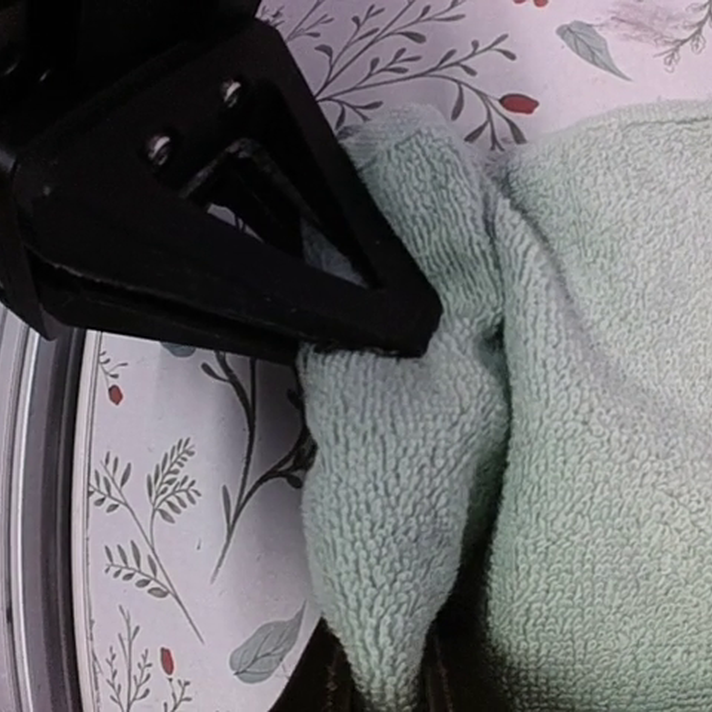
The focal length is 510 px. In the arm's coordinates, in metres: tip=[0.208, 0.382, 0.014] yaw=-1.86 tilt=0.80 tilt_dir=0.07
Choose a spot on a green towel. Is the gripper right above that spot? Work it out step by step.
Green towel: at (625, 408)
Going straight down, the gripper lands at: (388, 611)
Offset right in the picture ≈ 0.048 m
Offset up in the picture ≈ 0.036 m
Picture right, in the arm's axes = (cos(yaw), sin(yaw)) = (cos(-1.86), sin(-1.86)) = (-0.285, -0.958)
Picture up, in the arm's axes = (-sin(yaw), cos(yaw)) = (0.958, -0.285)
Move = offset right × picture right + offset up × picture up = 0.048 × (-0.285, -0.958) + 0.036 × (0.958, -0.285) = (0.021, -0.056) m
Target = tip + move = (0.208, 0.382) + (0.021, -0.056) = (0.229, 0.326) m
Distance to move = √(0.021² + (-0.056)²) = 0.060 m
Lined up (within 0.02 m)? 0.060 ≥ 0.02, so no
